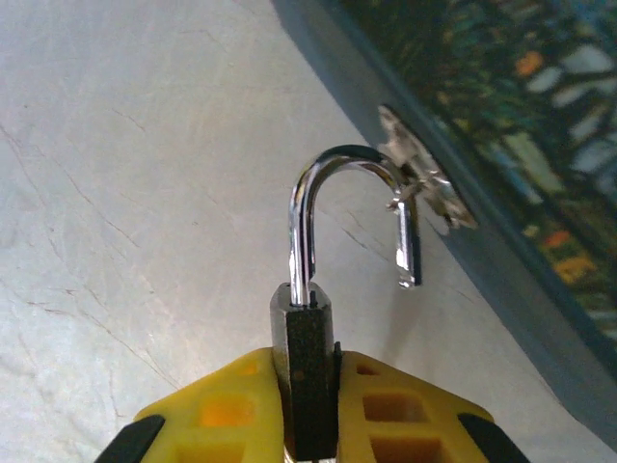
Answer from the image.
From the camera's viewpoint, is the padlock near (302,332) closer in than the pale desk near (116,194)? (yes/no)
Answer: yes
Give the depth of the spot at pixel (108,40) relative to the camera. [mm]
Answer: Roughly 144 millimetres from the viewpoint.
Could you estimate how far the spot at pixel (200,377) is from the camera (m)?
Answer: It's about 0.131 metres away.
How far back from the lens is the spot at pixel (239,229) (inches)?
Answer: The depth is 5.1 inches.
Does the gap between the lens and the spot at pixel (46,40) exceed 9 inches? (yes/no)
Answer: no
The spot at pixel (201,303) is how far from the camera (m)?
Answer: Roughly 0.132 metres from the viewpoint.
